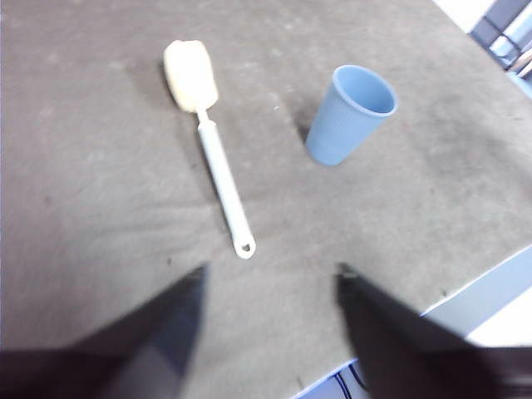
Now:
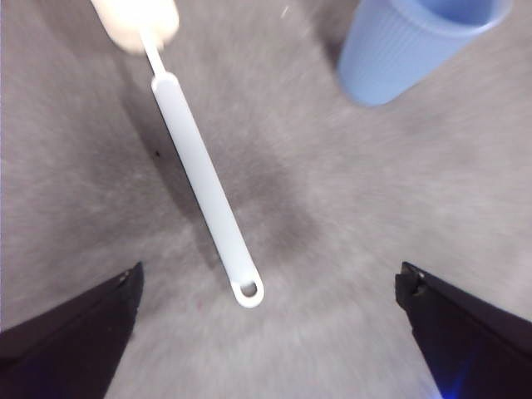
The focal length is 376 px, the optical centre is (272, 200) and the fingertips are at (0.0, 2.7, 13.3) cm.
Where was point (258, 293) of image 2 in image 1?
[250, 251]
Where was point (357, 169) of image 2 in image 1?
[315, 196]
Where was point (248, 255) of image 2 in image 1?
[248, 227]
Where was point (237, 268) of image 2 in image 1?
[240, 233]
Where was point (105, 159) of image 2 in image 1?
[162, 163]
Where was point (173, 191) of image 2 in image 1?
[201, 187]
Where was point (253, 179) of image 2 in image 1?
[251, 189]
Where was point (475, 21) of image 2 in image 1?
[384, 111]
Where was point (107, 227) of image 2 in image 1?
[161, 198]
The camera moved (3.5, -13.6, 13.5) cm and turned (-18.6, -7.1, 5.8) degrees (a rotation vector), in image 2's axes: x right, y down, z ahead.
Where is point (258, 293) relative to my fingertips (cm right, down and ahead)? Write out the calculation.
In image 1: (250, 251)
Lens distortion: small
Corrected for the turn = (250, 251) rotated by (18.6, 7.1, -5.8) degrees = (296, 127)
Disparity in y = 127 - 293 = -166 px
Pixels from centre = 127 - 200 = -73 px
Depth = (focal length * move down - pixels from centre * move ahead) / disparity = (376 * (-13.6) - (-73) * 13.5) / (-166) = (-5113.6 - (-985.5)) / (-166) = -4128.1 / (-166) = 24.9 cm
Right of the camera = (x - centre x) * depth / focal length = (258 - 272) * 24.9 / 376 = -0.9 cm
Down from the camera = (y - centre y) * depth / focal length = (293 - 200) * 24.9 / 376 = 6.2 cm
Offset = (right, down, depth) - fingertips = (-0.9, 6.2, 24.9) - (0.0, 2.7, 13.3) = (-0.9, 3.5, 11.6) cm
Between the fingers? no
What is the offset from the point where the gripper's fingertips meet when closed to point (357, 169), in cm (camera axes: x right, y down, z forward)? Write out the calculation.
In image 1: (315, 196)
Lens distortion: small
Corrected for the turn = (315, 196) rotated by (18.6, 7.1, -5.8) degrees = (360, 60)
Disparity in y = 60 - 169 = -109 px
Pixels from centre = 60 - 200 = -140 px
Depth = (focal length * move down - pixels from centre * move ahead) / disparity = (376 * (-13.6) - (-140) * 13.5) / (-109) = (-5113.6 - (-1890)) / (-109) = -3223.6 / (-109) = 29.6 cm
Right of the camera = (x - centre x) * depth / focal length = (357 - 272) * 29.6 / 376 = 6.7 cm
Down from the camera = (y - centre y) * depth / focal length = (169 - 200) * 29.6 / 376 = -2.4 cm
Offset = (right, down, depth) - fingertips = (6.7, -2.4, 29.6) - (0.0, 2.7, 13.3) = (6.7, -5.1, 16.3) cm
Between the fingers? no
